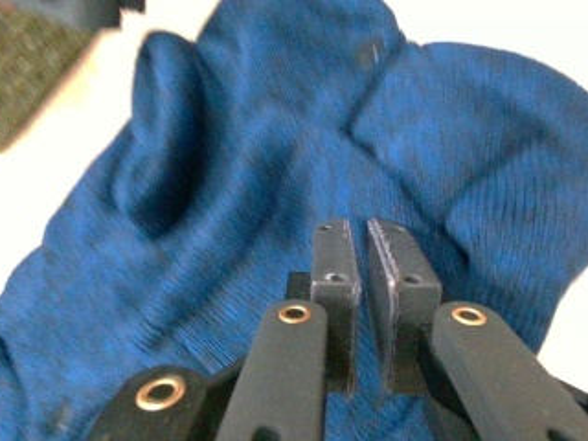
Input: What's nearer the camera in this picture, the surface at (68, 118) or the surface at (554, 39)? Use a full sentence.
Output: For the surface at (68, 118) versus the surface at (554, 39), closer to the camera is the surface at (554, 39).
Input: What's nearer the camera in this picture, the surface at (421, 157) or the surface at (171, 329)? Use a full sentence.
Output: For the surface at (421, 157) versus the surface at (171, 329), closer to the camera is the surface at (421, 157).
Input: What's nearer the camera in this picture, the surface at (452, 269) or the surface at (89, 361)? Use a full sentence.
Output: For the surface at (452, 269) versus the surface at (89, 361), closer to the camera is the surface at (452, 269).
Input: How far is the surface at (311, 241) from me, looking through this camera (inches)? No need to be exact. Use a full sentence.
Output: From the viewpoint of this photo, the surface at (311, 241) is 5 in away.
Input: Based on this photo, what's the distance between the surface at (554, 39) and the surface at (452, 269) (inches)? No need to be exact. Use a full sentence.
Output: The surface at (554, 39) and the surface at (452, 269) sit about 3 in from each other.
Input: Can you measure the surface at (89, 361) to the surface at (311, 241) (inches)? No need to be exact. Use a full sentence.
Output: A straight line from the surface at (89, 361) to the surface at (311, 241) would be 3 in long.
